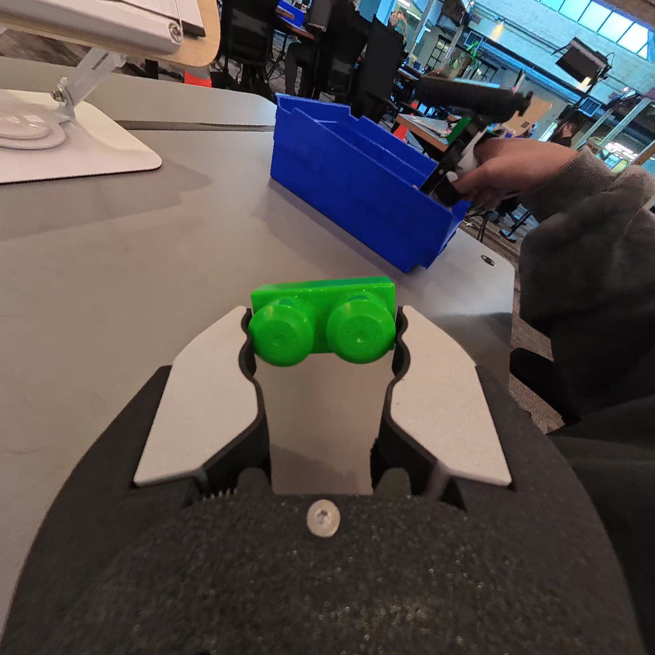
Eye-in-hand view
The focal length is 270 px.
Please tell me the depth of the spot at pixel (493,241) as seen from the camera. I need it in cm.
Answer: 313.7
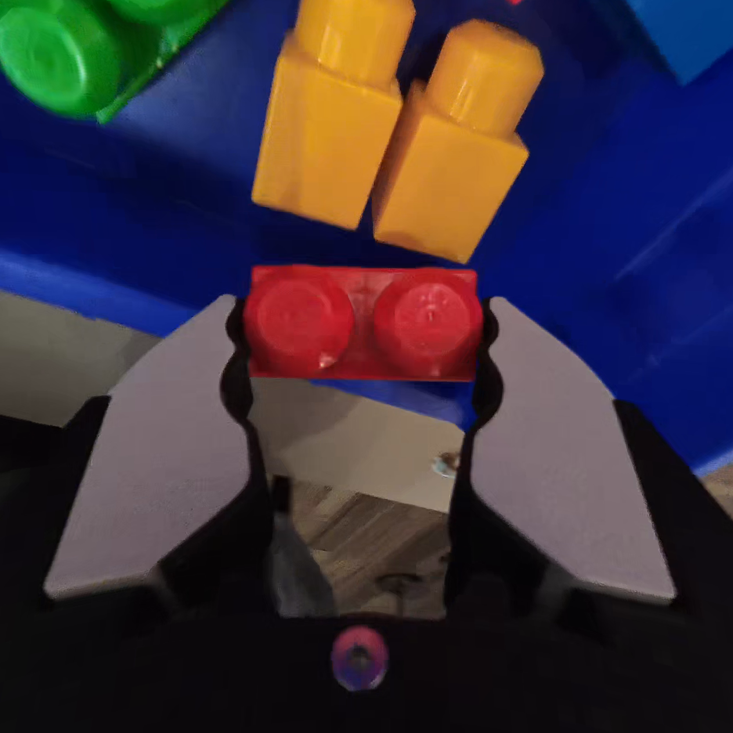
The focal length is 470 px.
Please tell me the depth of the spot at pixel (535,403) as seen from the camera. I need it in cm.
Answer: 8.9
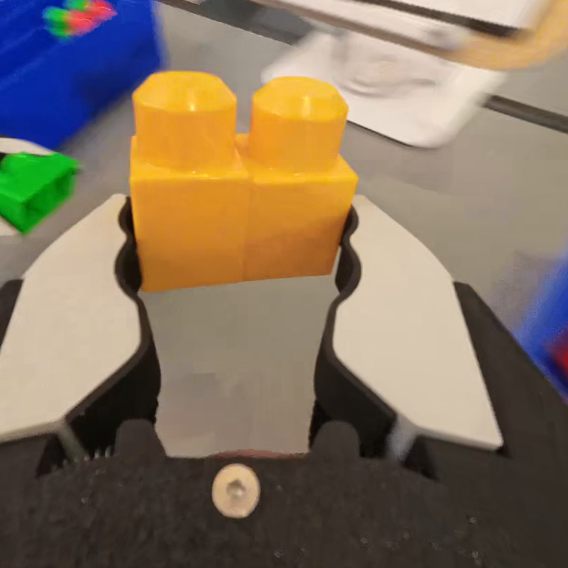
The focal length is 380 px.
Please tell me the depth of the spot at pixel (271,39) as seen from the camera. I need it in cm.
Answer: 49.5
